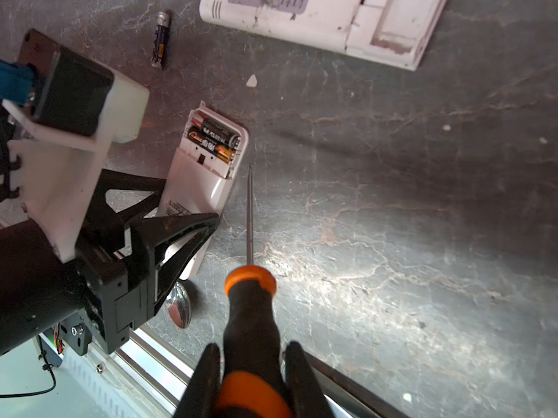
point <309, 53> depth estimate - 0.186m
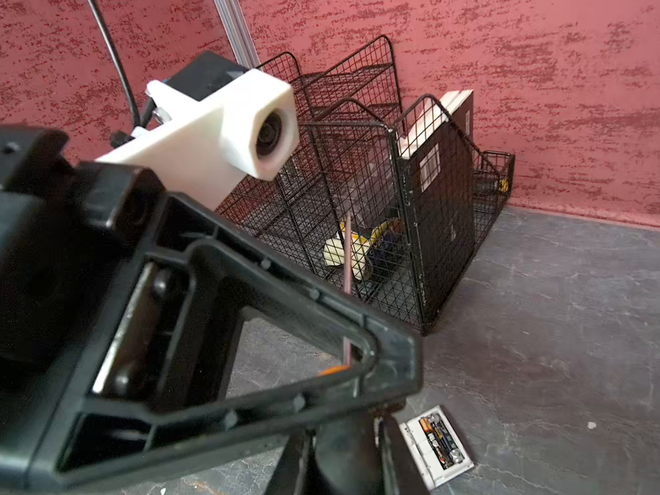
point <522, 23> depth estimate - 0.400m
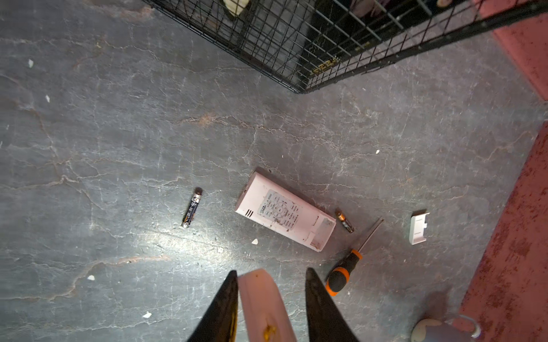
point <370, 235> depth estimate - 0.341m
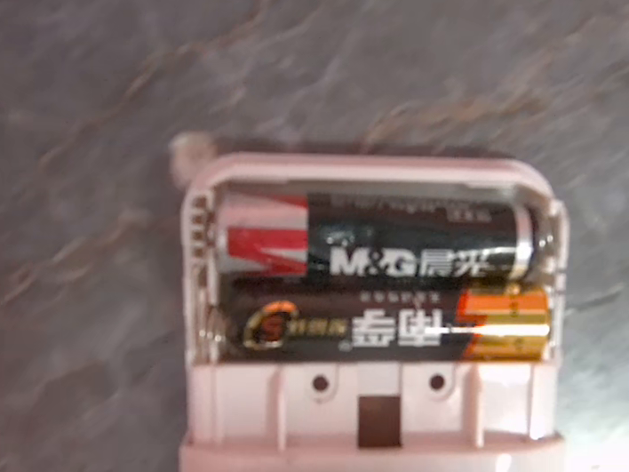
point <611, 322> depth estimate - 0.089m
